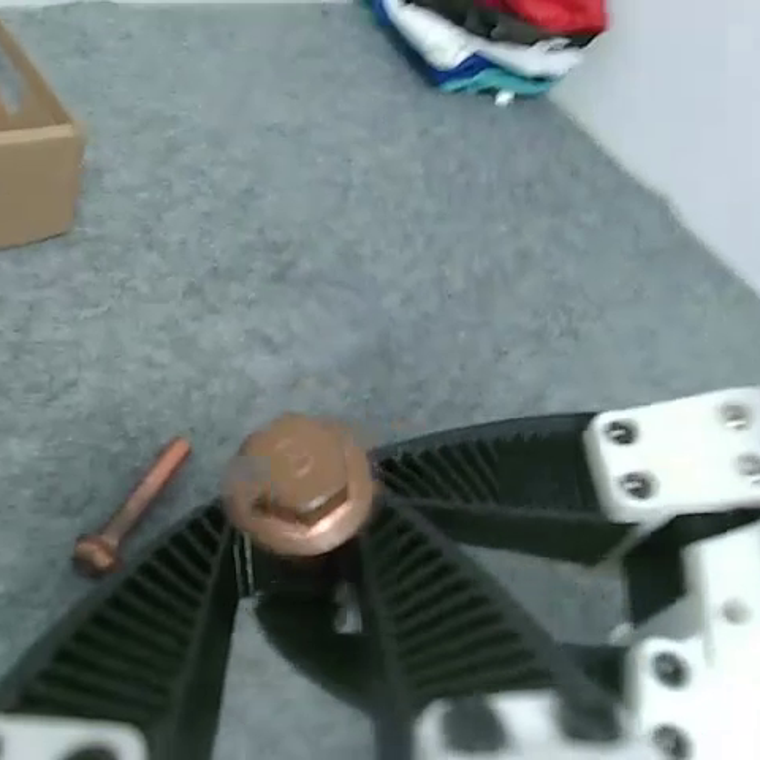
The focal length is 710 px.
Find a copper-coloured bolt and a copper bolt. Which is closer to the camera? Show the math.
Copper-coloured bolt: pixel (298, 478), depth ≈ 11.3 cm
Copper bolt: pixel (97, 547), depth ≈ 27.6 cm
Depths: 11.3 < 27.6
Answer: copper-coloured bolt
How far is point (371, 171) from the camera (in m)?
0.51
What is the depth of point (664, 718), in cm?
10.2
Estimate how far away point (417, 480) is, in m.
0.14
